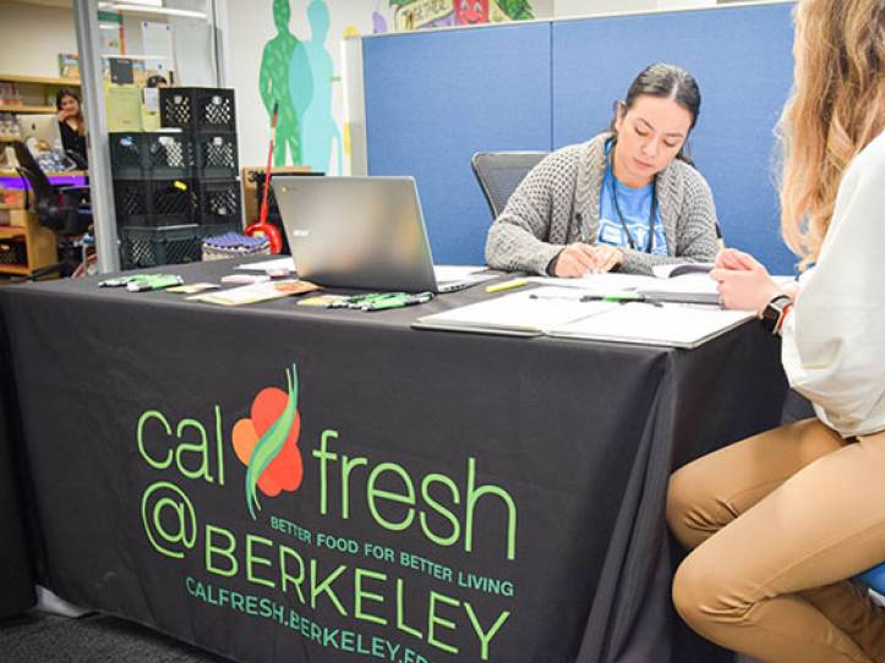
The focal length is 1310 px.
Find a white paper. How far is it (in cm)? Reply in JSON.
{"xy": [653, 324], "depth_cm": 176.6}
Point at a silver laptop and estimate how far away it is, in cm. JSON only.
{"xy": [360, 233], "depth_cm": 204.9}
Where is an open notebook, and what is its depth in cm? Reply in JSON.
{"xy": [586, 319], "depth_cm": 179.3}
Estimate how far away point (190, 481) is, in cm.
203.2
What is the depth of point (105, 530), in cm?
214.8
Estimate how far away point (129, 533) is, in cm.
211.9
